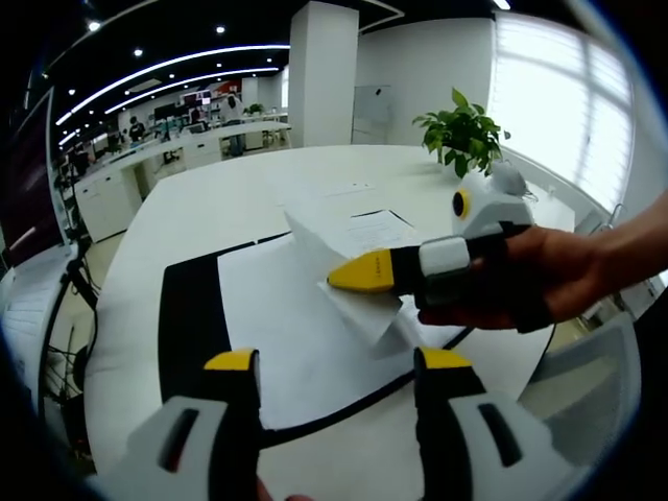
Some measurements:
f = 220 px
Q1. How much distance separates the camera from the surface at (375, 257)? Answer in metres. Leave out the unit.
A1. 0.145

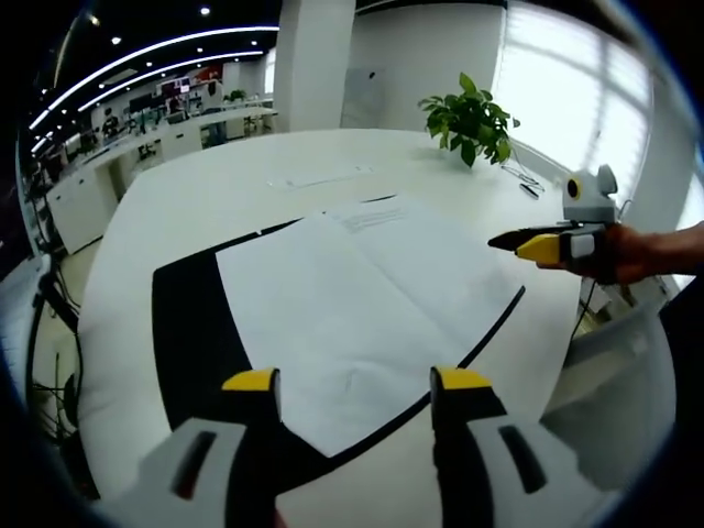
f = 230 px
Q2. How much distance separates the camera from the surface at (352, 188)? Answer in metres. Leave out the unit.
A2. 0.485

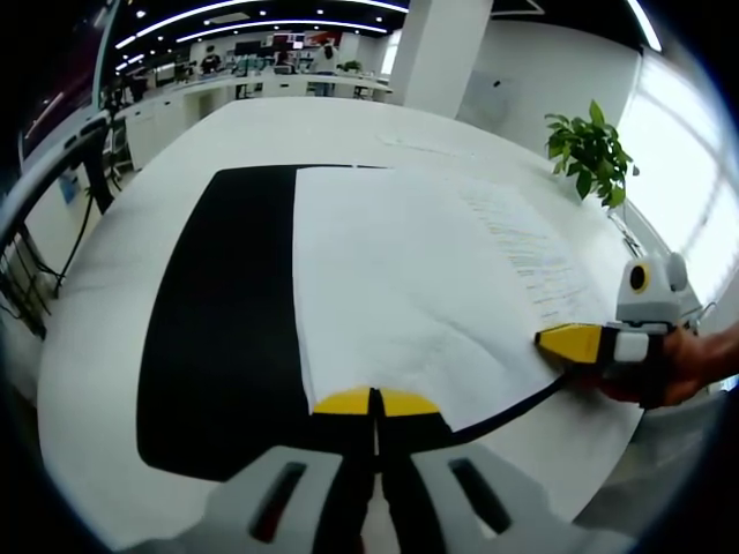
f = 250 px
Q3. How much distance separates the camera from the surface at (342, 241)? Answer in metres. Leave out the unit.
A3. 0.194

